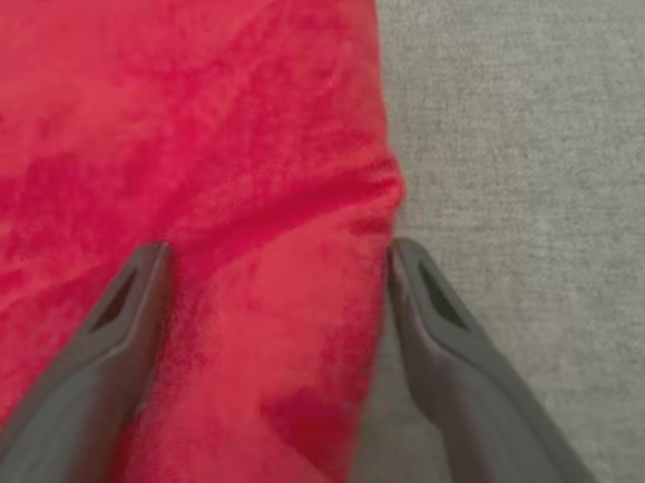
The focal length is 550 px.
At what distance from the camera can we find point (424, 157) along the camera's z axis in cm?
12.4

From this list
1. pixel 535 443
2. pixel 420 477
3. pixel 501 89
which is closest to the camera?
pixel 535 443

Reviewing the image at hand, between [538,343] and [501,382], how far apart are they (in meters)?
0.027

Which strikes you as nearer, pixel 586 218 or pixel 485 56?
pixel 586 218

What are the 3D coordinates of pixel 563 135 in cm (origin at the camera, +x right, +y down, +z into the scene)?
(5.4, -2.4, 12.3)

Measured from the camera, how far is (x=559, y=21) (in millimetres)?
143

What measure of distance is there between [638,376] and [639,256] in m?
0.024

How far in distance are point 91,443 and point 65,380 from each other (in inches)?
0.40

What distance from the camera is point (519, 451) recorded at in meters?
0.069

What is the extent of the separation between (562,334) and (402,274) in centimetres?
3.2

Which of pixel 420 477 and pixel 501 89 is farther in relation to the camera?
pixel 501 89

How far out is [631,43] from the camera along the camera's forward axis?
0.448ft

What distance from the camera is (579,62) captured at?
134mm

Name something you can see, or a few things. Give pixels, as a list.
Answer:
- red cloth [29, 135]

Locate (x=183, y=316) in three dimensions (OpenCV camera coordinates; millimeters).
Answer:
(-25, 13, 97)

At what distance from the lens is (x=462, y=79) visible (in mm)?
135

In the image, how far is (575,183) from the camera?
4.59 inches

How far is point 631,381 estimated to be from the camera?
96 mm
